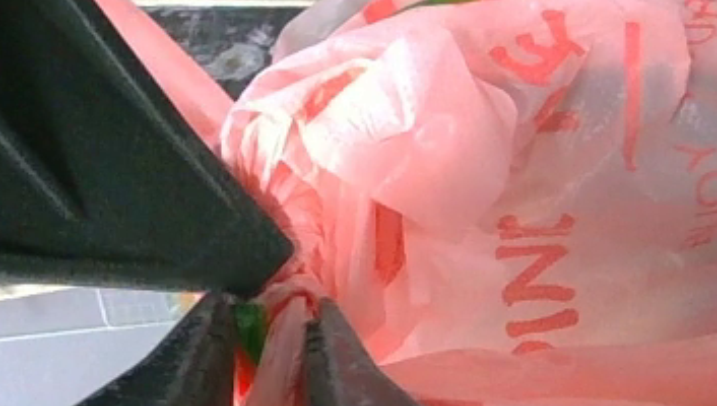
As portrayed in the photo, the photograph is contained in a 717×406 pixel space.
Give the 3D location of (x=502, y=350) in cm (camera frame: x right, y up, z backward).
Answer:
(2.9, -3.0, -18.0)

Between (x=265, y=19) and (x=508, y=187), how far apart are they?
0.20 meters

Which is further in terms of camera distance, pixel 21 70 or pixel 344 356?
pixel 21 70

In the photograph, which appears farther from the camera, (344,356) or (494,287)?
(494,287)

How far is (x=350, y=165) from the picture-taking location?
15.3cm

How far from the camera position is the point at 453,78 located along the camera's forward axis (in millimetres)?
149

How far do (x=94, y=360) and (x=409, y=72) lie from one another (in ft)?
2.37

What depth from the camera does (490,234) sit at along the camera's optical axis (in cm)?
17.2

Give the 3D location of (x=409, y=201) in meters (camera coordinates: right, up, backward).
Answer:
(0.009, 0.000, -0.157)

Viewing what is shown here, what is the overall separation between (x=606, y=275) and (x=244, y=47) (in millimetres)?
217

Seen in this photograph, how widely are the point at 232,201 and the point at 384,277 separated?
3.4cm

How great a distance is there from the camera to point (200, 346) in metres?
0.11

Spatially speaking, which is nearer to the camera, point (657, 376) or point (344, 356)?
point (344, 356)

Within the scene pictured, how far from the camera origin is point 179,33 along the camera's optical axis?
1.109 feet

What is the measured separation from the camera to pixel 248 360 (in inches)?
5.65

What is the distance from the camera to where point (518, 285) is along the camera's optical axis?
17.8 centimetres

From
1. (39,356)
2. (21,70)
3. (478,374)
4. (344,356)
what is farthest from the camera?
(39,356)

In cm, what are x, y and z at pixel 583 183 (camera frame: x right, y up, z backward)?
(4.3, 0.4, -17.2)

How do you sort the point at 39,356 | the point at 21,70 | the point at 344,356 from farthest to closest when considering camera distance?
1. the point at 39,356
2. the point at 21,70
3. the point at 344,356

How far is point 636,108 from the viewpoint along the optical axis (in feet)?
0.56

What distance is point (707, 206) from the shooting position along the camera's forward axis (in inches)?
7.14

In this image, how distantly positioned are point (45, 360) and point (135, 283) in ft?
2.28

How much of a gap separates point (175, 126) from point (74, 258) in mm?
27
